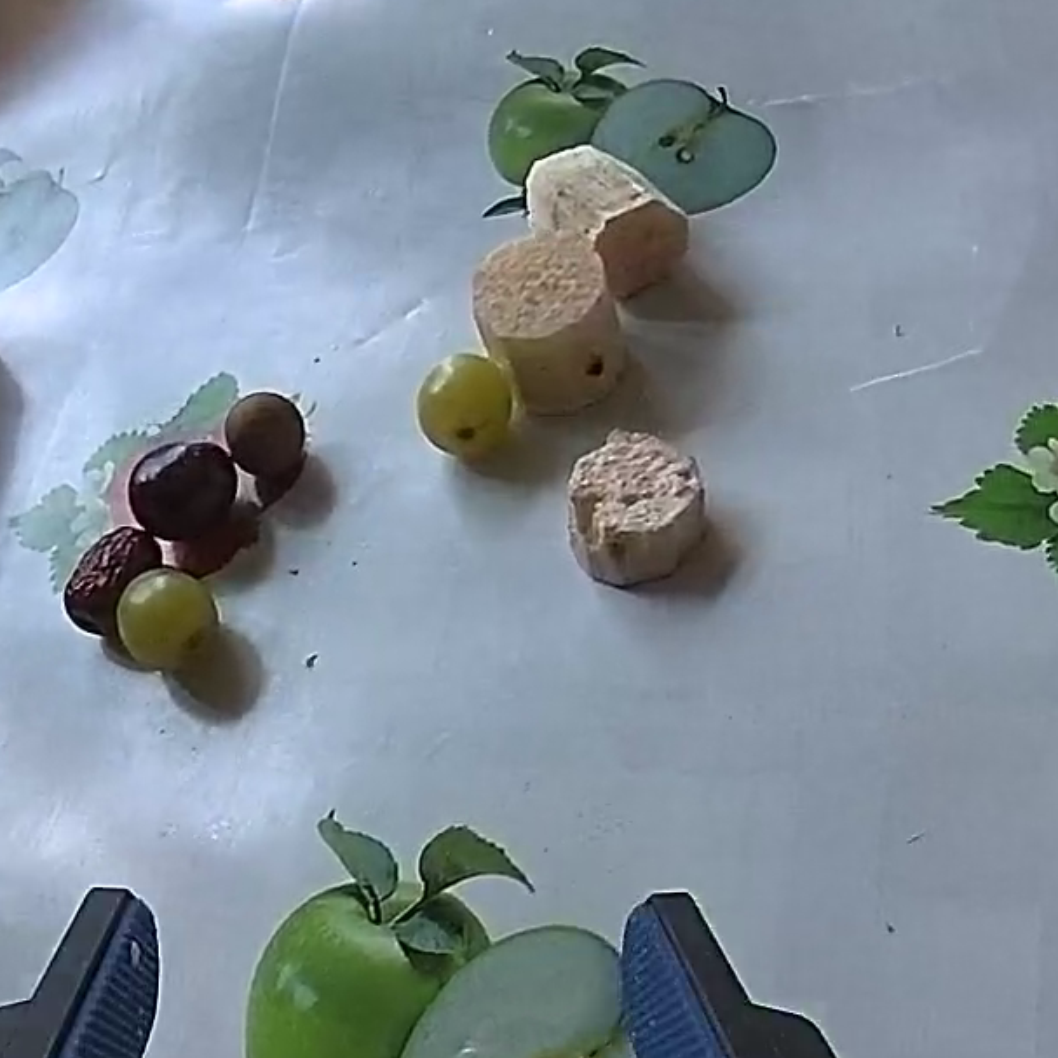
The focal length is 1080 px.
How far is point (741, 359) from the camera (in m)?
0.25
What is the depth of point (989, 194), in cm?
24.9
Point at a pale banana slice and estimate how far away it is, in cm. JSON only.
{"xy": [542, 305], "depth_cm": 24.8}
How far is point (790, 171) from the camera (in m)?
0.28
